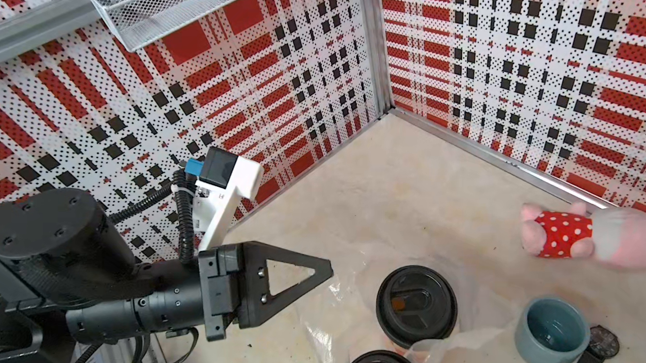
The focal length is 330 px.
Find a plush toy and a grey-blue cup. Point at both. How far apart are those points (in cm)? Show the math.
Plush toy: at (617, 236), depth ≈ 46.3 cm
Grey-blue cup: at (552, 331), depth ≈ 46.4 cm
Offset across the image ≈ 15.6 cm
Depth offset = 46.4 - 46.3 = 0.1 cm
Distance = √(offset across the image² + depth offset²) = √(15.6² + 0.1²) = 15.6 cm
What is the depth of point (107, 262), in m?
0.227
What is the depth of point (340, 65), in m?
0.776
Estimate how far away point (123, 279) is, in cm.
24.3
